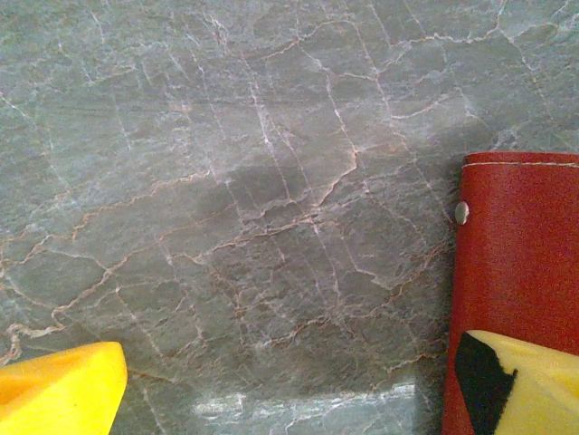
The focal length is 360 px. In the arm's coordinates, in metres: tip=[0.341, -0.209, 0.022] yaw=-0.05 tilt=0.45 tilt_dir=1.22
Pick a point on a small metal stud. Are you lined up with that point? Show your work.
Small metal stud: pixel (461, 213)
Where the gripper would land: (285, 337)
Offset right in the image ≈ 0.049 m
Offset up in the image ≈ 0.036 m
Image right, in the arm's axes = (cos(yaw), sin(yaw)) = (cos(-0.05), sin(-0.05)) = (0.999, -0.050)
Image up, in the arm's axes = (-sin(yaw), cos(yaw)) = (0.050, 0.999)
Move = offset right × image right + offset up × image up = 0.049 × (0.999, -0.050) + 0.036 × (0.050, 0.999) = (0.051, 0.034) m
New position = tip + move = (0.341, -0.209) + (0.051, 0.034) = (0.392, -0.175) m
Distance to move = √(0.051² + 0.034²) = 0.061 m
Lined up (within 0.02 m)? 0.061 ≥ 0.02, so no
